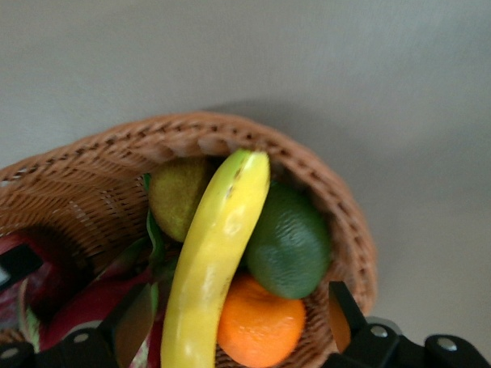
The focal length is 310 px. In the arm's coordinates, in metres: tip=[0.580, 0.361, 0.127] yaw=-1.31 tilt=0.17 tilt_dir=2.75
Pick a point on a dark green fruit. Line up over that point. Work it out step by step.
Dark green fruit: at (287, 238)
Spot straight below the gripper: (251, 244)
Offset right in the image: about 0.025 m
Offset up in the image: about 0.007 m
Image right, in the arm's axes = (cos(yaw), sin(yaw)) = (cos(-1.31), sin(-1.31)) = (0.258, -0.966)
Image up, in the arm's axes = (-sin(yaw), cos(yaw)) = (0.966, 0.258)
Move = offset right * image right + offset up * image up = 0.025 * (0.258, -0.966) + 0.007 * (0.966, 0.258) = (0.013, -0.022) m
Goal = tip + move = (0.580, 0.361) + (0.013, -0.022) = (0.593, 0.339) m
Distance to move = sqrt(0.013^2 + (-0.022)^2) = 0.026 m
Lined up before the move (within 0.02 m)? 0.026 >= 0.02, so no
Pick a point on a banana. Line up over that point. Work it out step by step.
Banana: at (215, 255)
Spot straight below the gripper: (251, 244)
Offset right in the image: about -0.020 m
Offset up in the image: about 0.001 m
Image right, in the arm's axes = (cos(yaw), sin(yaw)) = (cos(-1.31), sin(-1.31)) = (0.258, -0.966)
Image up, in the arm's axes = (-sin(yaw), cos(yaw)) = (0.966, 0.258)
Move = offset right * image right + offset up * image up = -0.020 * (0.258, -0.966) + 0.001 * (0.966, 0.258) = (-0.004, 0.020) m
Goal = tip + move = (0.580, 0.361) + (-0.004, 0.020) = (0.576, 0.381) m
Distance to move = sqrt((-0.004)^2 + 0.020^2) = 0.02040 m
Lined up before the move (within 0.02 m)? 0.02040 >= 0.02, so no
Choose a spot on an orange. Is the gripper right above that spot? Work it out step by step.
Orange: at (263, 328)
Spot straight below the gripper: (251, 244)
Offset right in the image: about 0.007 m
Offset up in the image: about -0.068 m
Image right, in the arm's axes = (cos(yaw), sin(yaw)) = (cos(-1.31), sin(-1.31)) = (0.258, -0.966)
Image up, in the arm's axes = (-sin(yaw), cos(yaw)) = (0.966, 0.258)
Move = offset right * image right + offset up * image up = 0.007 * (0.258, -0.966) + (-0.068) * (0.966, 0.258) = (-0.064, -0.024) m
Goal = tip + move = (0.580, 0.361) + (-0.064, -0.024) = (0.516, 0.337) m
Distance to move = sqrt((-0.064)^2 + (-0.024)^2) = 0.068 m
Lined up (within 0.02 m)? 0.068 >= 0.02, so no
